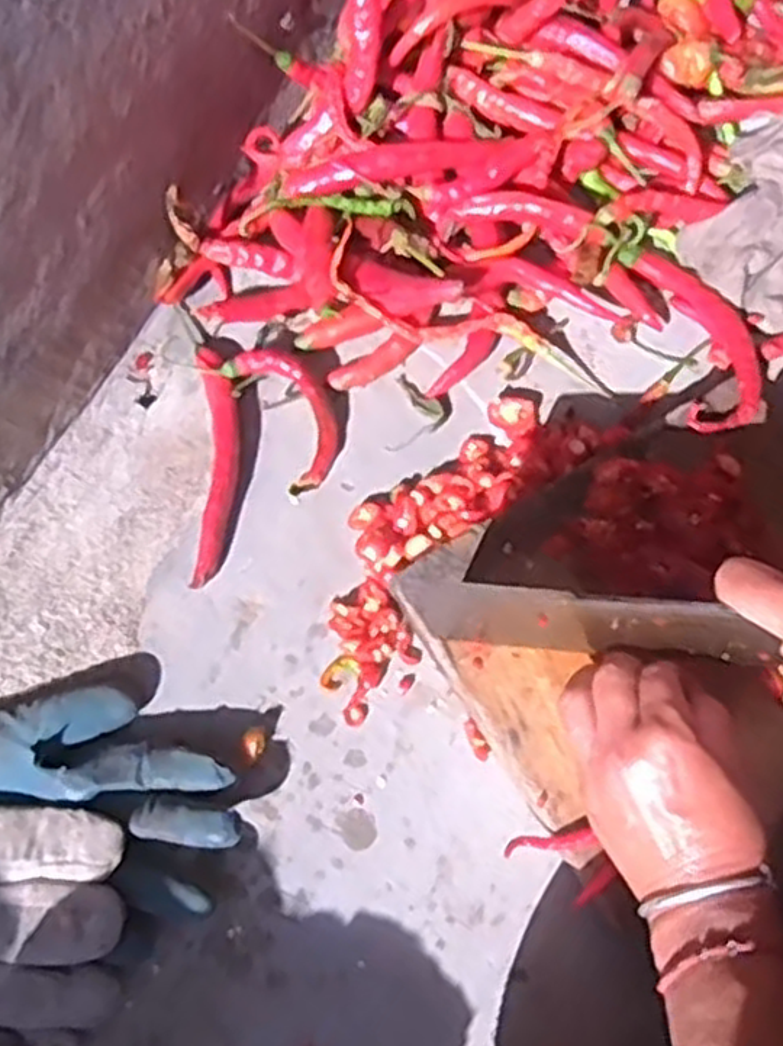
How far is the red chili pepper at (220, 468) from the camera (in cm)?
55.0
